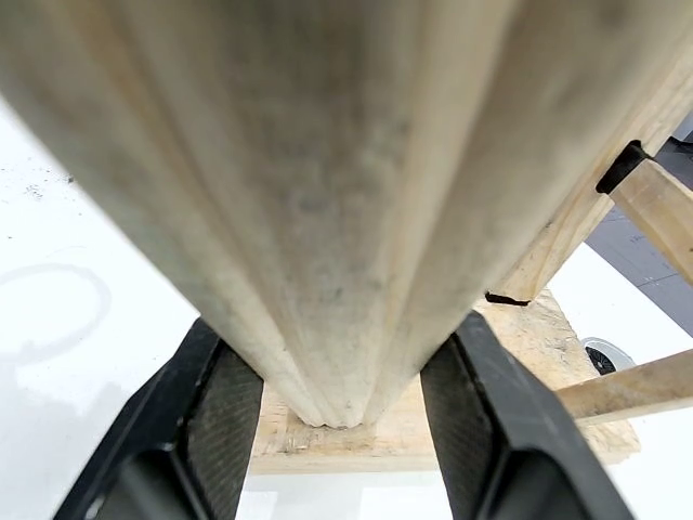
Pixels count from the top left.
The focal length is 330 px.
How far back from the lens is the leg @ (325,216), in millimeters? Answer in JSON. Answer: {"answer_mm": 44}
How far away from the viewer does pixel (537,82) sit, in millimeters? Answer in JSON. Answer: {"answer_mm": 33}
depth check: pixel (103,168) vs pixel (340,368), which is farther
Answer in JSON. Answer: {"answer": "pixel (340,368)"}
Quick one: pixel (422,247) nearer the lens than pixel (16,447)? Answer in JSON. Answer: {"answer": true}
